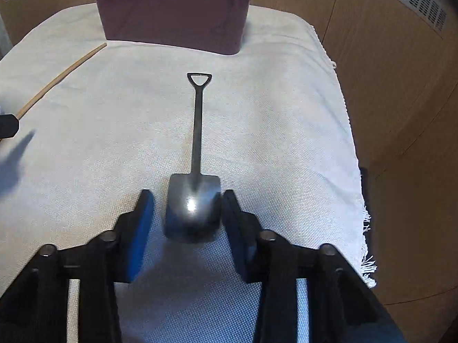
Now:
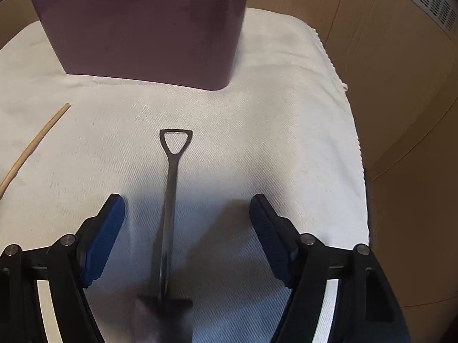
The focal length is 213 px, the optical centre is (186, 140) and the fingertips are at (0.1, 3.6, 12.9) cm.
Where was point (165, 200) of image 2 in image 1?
[192, 112]
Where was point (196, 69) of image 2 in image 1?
[215, 37]
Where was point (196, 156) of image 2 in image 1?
[214, 90]
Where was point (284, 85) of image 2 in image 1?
[282, 53]
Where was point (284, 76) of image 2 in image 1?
[283, 48]
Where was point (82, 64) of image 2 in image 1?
[124, 31]
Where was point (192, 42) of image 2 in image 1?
[212, 16]
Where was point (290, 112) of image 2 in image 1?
[286, 68]
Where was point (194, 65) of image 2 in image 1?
[213, 33]
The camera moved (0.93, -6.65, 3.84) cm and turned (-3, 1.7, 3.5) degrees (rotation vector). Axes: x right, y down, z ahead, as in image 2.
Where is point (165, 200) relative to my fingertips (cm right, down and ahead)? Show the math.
Match in image 1: (192, 112)
Lens distortion: small
Without the rotation = (192, 112) rotated by (3, -1.7, -3.5) degrees = (184, 100)
Parallax in y = 100 - 200 = -100 px
Pixels from centre = 100 - 140 = -40 px
Depth = (focal length × move down - pixels from centre × move ahead) / parallax = (213 × (-6.65) - (-40) × 3.84) / (-100) = (-1416.45 - (-153.6)) / (-100) = -1262.85 / (-100) = 12.6 cm
Right of the camera = (x - centre x) × depth / focal length = (165 - 186) × 12.6 / 213 = -1.2 cm
Down from the camera = (y - centre y) × depth / focal length = (200 - 140) × 12.6 / 213 = 3.5 cm
Offset = (right, down, depth) - fingertips = (-1.2, 3.5, 12.6) - (0.1, 3.6, 12.9) = (-1.3, -0.1, -0.3) cm
Would closing now pinch that exact spot? yes
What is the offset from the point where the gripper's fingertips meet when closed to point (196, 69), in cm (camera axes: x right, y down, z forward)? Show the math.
Match in image 1: (215, 37)
Lens distortion: too large to triangulate
Estimated depth ≈ 16.0 cm
Right of the camera ≈ 0.8 cm
Down from the camera ≈ -5.6 cm
Offset = (right, down, depth) - fingertips = (0.8, -5.6, 16.0) - (0.1, 3.6, 12.9) = (0.7, -9.2, 3.1) cm
Would closing now pinch that exact spot? no
